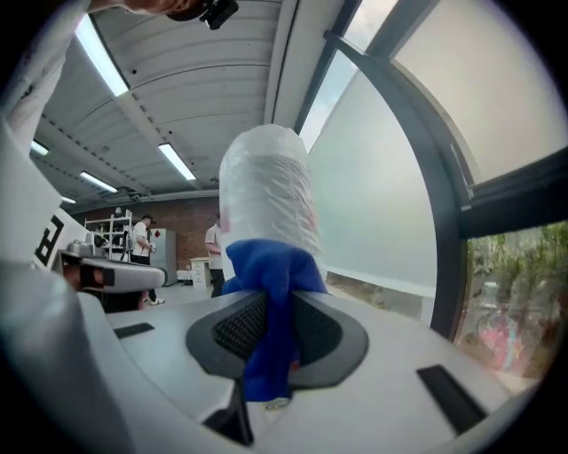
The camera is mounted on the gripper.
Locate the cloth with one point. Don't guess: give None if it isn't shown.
(269, 265)
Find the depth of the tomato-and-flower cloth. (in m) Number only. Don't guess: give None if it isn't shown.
None
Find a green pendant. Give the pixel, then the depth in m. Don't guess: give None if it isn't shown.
None
